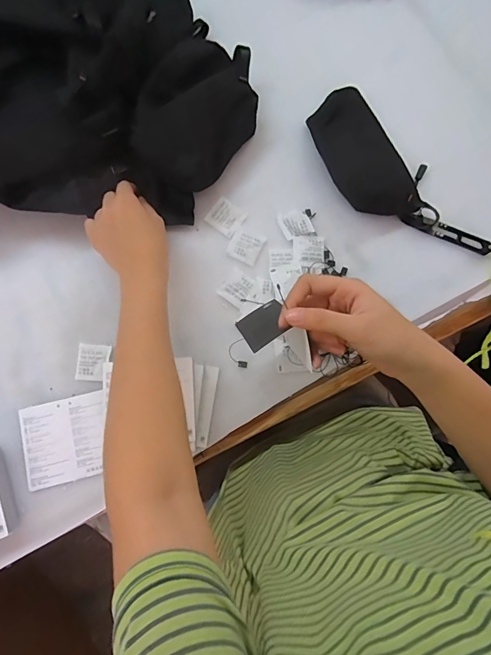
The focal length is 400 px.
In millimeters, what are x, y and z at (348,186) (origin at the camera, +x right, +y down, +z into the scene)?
(129, -178, 511)

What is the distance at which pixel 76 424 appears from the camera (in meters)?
0.452

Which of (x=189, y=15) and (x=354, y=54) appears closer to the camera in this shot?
(x=189, y=15)

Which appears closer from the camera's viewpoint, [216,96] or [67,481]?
[67,481]

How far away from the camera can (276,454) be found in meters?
0.478

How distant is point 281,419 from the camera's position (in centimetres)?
46.9

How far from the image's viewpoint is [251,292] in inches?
19.30

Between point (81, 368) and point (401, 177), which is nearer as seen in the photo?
point (81, 368)

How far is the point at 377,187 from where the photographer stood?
511mm

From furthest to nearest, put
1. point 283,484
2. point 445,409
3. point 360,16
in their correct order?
1. point 360,16
2. point 283,484
3. point 445,409

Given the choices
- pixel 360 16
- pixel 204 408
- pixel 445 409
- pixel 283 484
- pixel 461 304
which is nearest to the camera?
pixel 445 409

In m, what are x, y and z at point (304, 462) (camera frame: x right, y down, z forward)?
(0.063, 0.146, 0.438)

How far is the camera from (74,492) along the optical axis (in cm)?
43.9

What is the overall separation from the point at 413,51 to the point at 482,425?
555mm

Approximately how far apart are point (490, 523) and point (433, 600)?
0.254ft

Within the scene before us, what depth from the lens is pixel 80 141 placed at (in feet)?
1.477

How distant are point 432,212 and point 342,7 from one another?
14.65 inches

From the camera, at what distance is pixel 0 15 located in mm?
453

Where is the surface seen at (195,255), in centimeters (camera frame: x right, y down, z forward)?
(-6.3, -8.9, 49.9)

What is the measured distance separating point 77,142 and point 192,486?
390 mm

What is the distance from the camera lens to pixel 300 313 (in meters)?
0.327

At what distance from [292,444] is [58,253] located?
1.225ft

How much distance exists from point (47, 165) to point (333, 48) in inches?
19.22
